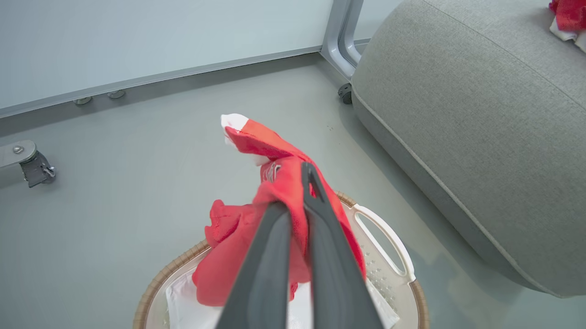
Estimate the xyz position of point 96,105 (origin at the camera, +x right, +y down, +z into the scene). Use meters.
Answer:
(-0.477, -0.125, 0.524)

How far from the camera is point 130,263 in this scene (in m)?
0.362

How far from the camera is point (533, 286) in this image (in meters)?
0.343

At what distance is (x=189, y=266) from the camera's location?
25.6 centimetres

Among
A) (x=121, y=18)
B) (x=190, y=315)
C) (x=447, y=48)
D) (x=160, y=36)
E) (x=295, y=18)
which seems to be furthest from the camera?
(x=295, y=18)

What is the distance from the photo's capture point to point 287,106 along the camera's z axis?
625 mm

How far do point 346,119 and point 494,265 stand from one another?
1.470ft

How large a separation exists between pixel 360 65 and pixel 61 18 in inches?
21.89

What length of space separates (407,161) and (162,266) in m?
0.502

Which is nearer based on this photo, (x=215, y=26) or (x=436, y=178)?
(x=436, y=178)

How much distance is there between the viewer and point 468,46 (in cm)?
32.4

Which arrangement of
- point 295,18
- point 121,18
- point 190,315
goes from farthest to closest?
point 295,18, point 121,18, point 190,315

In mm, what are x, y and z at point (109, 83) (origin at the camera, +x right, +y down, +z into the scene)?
(-392, -156, 460)

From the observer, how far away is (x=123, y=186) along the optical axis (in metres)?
0.430

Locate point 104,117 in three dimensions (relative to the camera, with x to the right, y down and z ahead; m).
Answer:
(-0.444, -0.093, 0.509)

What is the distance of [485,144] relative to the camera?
0.328 m

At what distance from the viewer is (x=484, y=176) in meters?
0.343

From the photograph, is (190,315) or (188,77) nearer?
(190,315)

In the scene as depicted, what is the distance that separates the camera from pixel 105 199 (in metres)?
0.410

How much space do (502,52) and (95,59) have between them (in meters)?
0.687

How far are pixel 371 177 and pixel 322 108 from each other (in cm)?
23.9

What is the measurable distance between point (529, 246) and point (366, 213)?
26.6 cm

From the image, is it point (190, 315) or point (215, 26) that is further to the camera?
point (215, 26)
